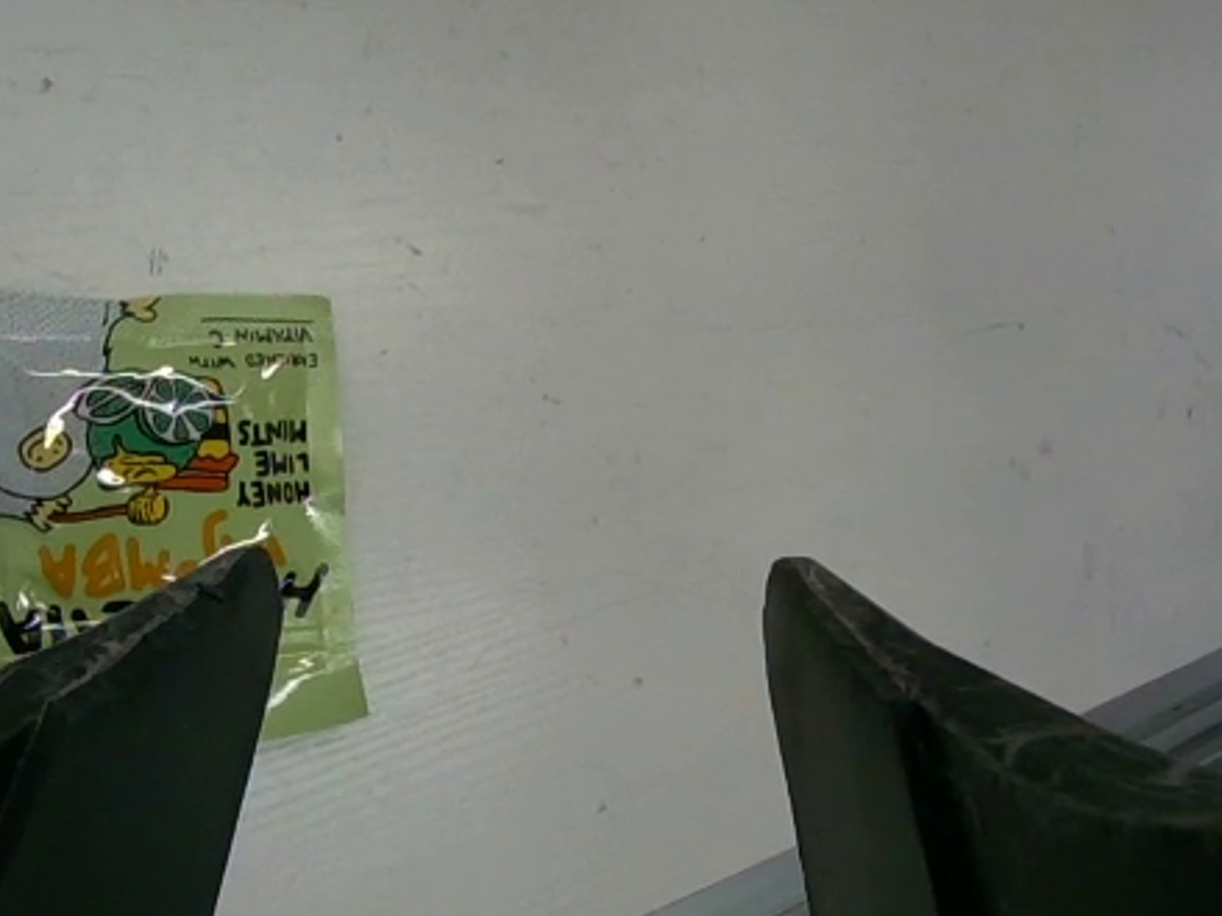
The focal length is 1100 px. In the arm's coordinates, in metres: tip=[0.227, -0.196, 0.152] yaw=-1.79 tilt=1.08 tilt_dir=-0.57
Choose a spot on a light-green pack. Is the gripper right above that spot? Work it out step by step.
Light-green pack: at (146, 474)
Going straight down, the gripper lands at: (234, 566)
Offset right in the picture ≈ -0.023 m
Offset up in the picture ≈ 0.021 m
Picture right, in the arm's axes = (cos(yaw), sin(yaw)) = (cos(-1.79), sin(-1.79)) = (-0.217, -0.976)
Picture up, in the arm's axes = (-sin(yaw), cos(yaw)) = (0.976, -0.217)
Move = offset right * picture right + offset up * picture up = -0.023 * (-0.217, -0.976) + 0.021 * (0.976, -0.217) = (0.025, 0.018) m
New position = tip + move = (0.227, -0.196) + (0.025, 0.018) = (0.252, -0.178) m
Length of the move = sqrt(0.025^2 + 0.018^2) = 0.031 m
Lined up (within 0.02 m)? 0.031 >= 0.02, so no
